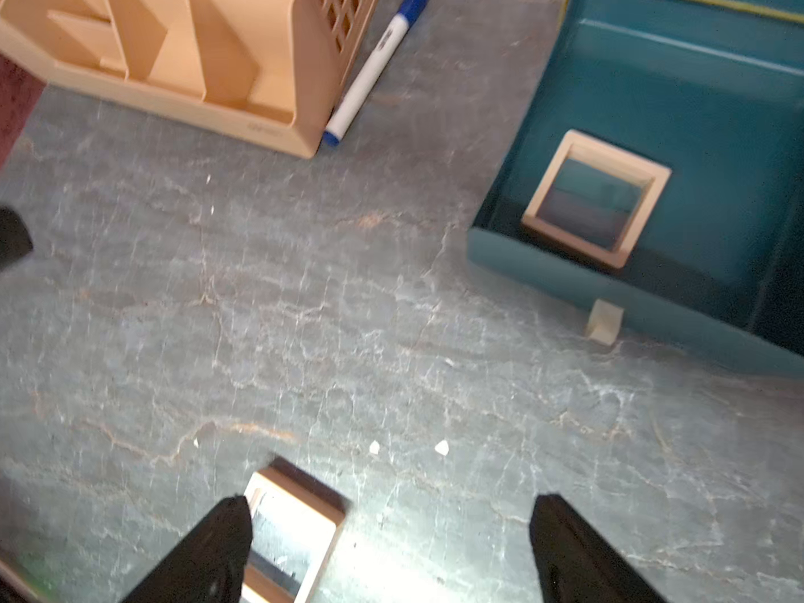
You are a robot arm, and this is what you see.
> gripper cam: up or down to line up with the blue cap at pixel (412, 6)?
up
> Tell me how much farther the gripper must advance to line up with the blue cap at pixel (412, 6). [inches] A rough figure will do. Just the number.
13
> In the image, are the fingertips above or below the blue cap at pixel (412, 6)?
below
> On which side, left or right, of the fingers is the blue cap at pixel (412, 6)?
right
